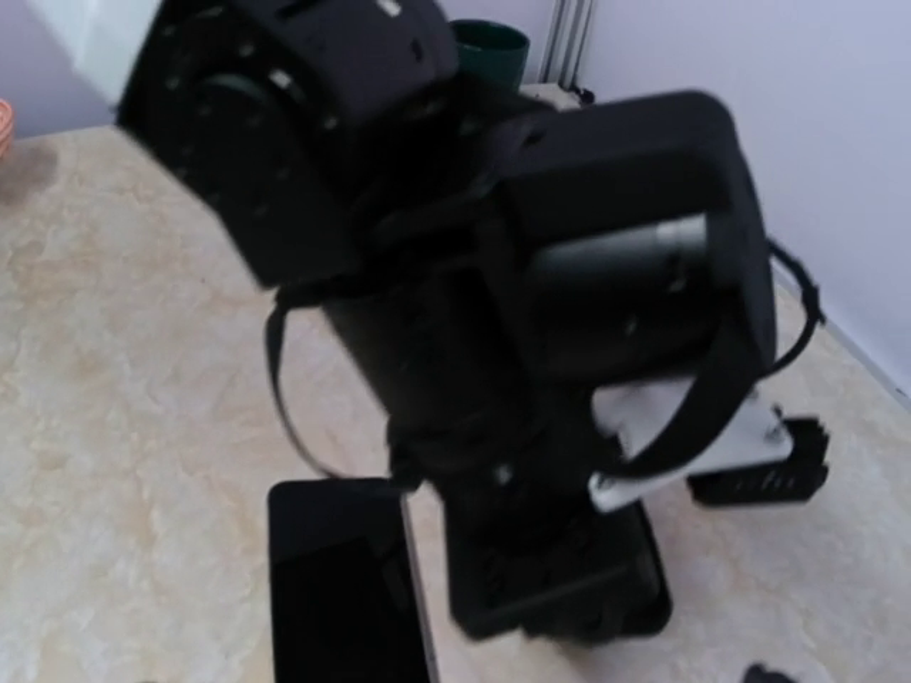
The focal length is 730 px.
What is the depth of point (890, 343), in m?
0.54
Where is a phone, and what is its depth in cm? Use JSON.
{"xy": [349, 615], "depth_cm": 32.8}
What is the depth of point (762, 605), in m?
0.36
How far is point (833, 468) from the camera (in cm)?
44.3
